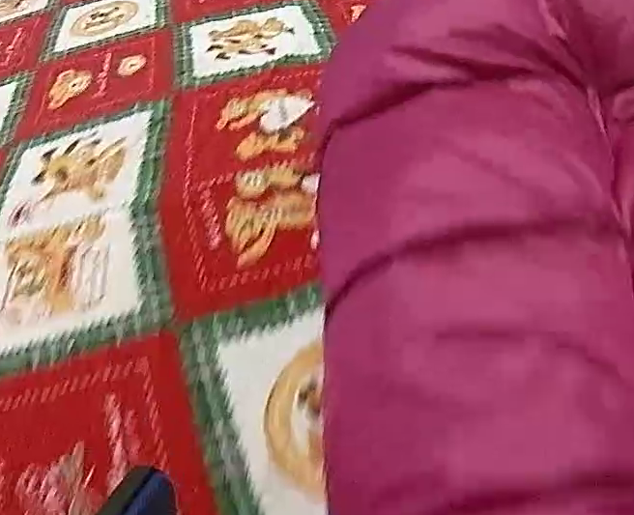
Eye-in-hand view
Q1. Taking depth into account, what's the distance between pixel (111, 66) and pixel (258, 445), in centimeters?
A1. 25.6 cm.

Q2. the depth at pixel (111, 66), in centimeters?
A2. 33.1 cm.

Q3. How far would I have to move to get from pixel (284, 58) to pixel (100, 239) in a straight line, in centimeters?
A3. 15.1 cm.

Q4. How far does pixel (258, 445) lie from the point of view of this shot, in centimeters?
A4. 17.0 cm.

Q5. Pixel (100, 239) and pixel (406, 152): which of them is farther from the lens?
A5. Pixel (100, 239).

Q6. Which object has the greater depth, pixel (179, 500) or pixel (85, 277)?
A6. Pixel (85, 277).

